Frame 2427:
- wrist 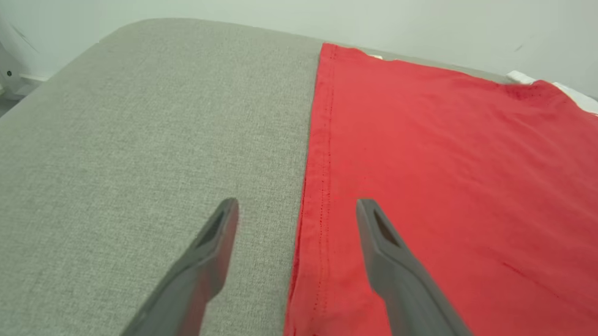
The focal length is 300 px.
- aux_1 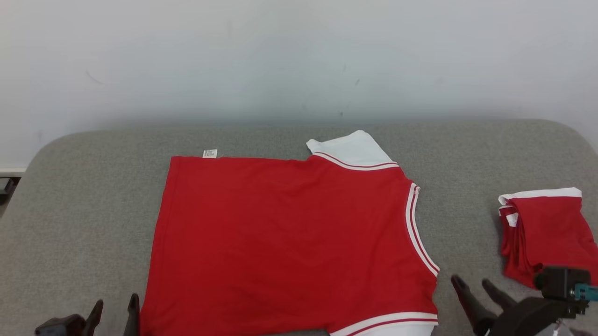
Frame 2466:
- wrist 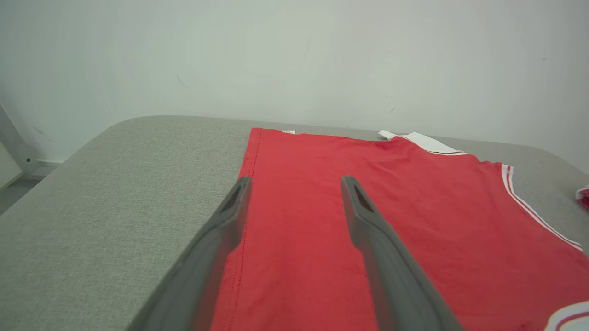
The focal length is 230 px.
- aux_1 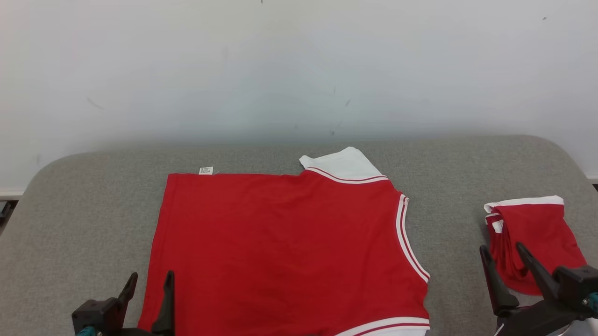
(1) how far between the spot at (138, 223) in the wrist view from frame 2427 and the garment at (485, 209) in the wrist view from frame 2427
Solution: 23.2 centimeters
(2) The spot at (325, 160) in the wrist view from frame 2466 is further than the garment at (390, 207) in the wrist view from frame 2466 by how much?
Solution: 6.6 centimeters
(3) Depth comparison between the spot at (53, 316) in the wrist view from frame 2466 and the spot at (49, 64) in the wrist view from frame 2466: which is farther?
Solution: The spot at (49, 64) in the wrist view from frame 2466
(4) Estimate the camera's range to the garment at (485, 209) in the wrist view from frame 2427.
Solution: 21.1 centimeters
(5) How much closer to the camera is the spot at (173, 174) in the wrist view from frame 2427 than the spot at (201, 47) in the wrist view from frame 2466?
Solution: 31.2 centimeters
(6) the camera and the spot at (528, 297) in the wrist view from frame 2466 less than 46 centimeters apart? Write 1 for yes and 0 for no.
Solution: 1
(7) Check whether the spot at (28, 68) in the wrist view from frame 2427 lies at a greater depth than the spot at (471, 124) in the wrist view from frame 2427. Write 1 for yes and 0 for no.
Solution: 1
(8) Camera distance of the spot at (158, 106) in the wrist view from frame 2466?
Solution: 59.4 centimeters
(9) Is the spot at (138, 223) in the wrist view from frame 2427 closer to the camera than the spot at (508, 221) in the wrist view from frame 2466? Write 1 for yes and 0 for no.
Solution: 1
